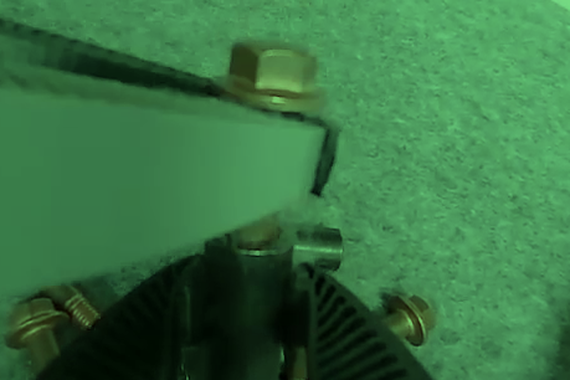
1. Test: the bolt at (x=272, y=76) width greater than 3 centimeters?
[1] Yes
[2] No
[2] No
